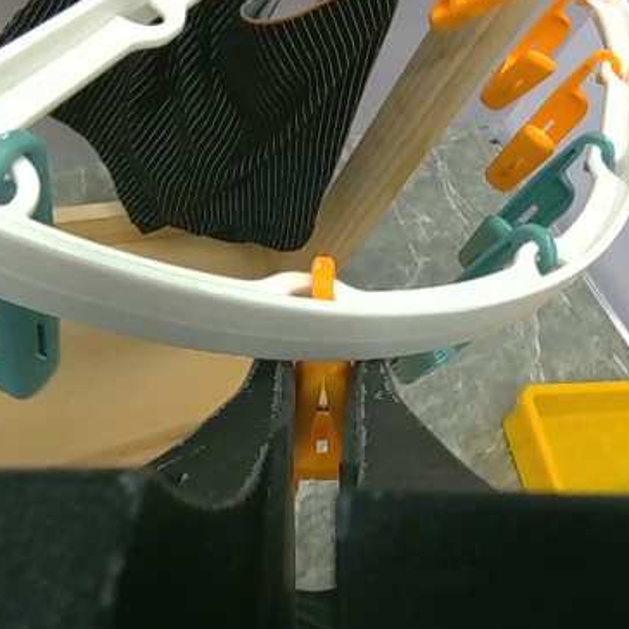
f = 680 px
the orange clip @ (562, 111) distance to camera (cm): 25.5
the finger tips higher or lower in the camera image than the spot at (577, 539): higher
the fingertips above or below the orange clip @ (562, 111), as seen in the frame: below
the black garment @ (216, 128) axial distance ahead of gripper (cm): 27.6
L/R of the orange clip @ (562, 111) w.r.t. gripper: right
